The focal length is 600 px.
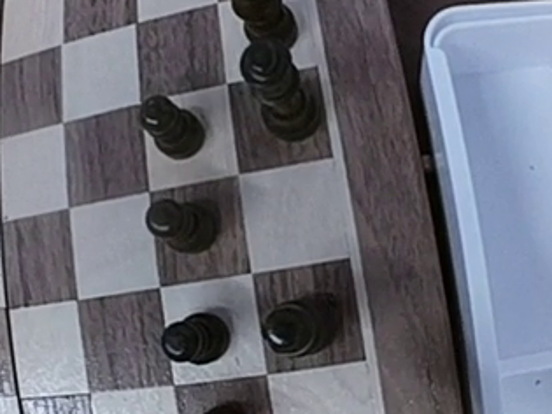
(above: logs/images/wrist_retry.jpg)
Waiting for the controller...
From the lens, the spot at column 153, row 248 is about 7.3 in away.
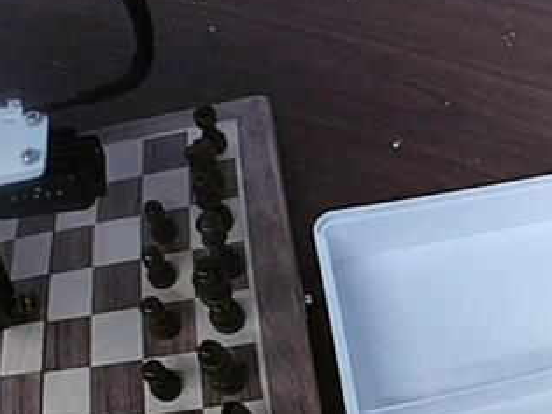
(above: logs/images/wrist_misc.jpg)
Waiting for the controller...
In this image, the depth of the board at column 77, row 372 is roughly 11.6 in.
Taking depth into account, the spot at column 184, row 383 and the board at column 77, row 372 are 2.4 in apart.
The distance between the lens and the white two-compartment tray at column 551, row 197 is 12.5 in.
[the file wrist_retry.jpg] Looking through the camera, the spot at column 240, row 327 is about 6.9 in away.
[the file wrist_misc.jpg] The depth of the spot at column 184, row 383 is 11.2 in.
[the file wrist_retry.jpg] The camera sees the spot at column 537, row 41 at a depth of 6.8 in.
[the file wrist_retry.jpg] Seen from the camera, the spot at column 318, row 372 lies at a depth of 6.7 in.
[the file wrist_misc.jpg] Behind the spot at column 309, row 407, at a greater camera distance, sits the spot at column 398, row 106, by 5.4 in.
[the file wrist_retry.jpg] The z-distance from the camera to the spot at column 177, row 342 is 6.0 in.
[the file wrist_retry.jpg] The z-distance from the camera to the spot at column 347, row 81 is 7.2 in.
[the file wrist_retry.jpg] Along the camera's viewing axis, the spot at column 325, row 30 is 7.4 in out.
